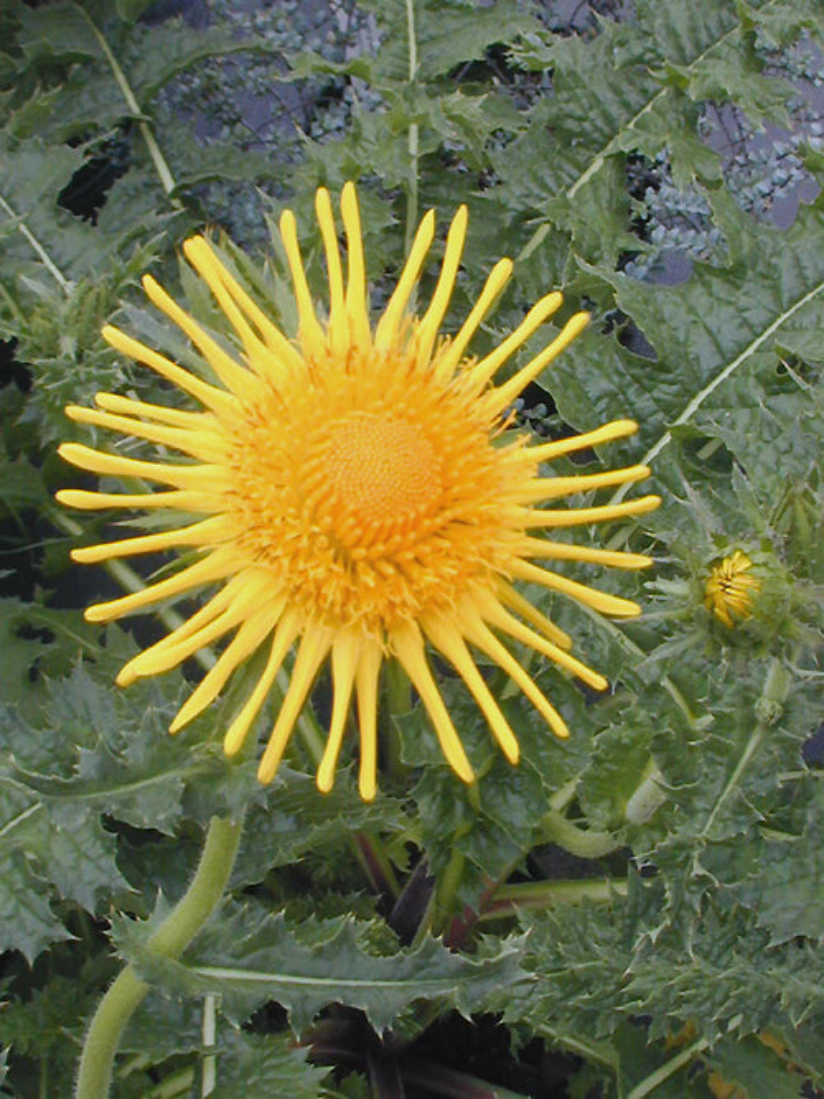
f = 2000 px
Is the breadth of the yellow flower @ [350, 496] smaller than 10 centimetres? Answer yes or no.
Yes
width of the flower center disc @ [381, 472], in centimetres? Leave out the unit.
1.6
